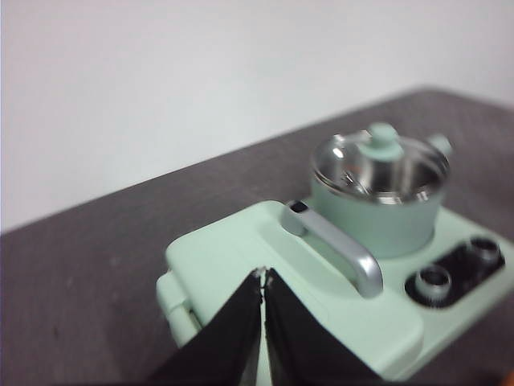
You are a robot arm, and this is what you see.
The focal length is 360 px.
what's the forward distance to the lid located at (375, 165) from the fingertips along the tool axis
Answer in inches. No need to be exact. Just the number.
12
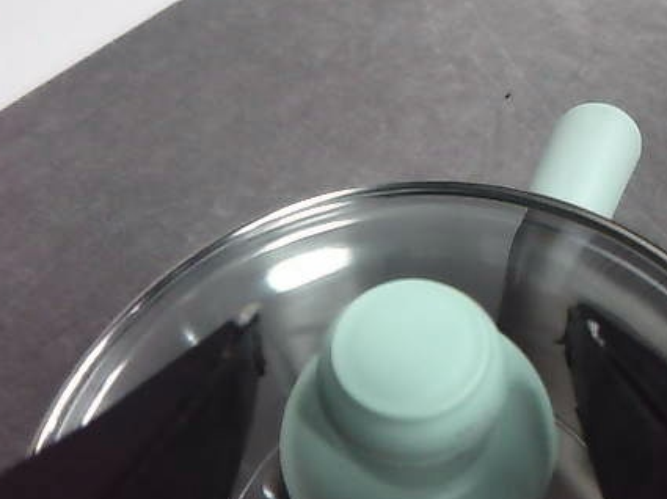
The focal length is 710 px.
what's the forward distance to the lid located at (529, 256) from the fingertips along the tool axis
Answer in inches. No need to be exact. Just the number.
3
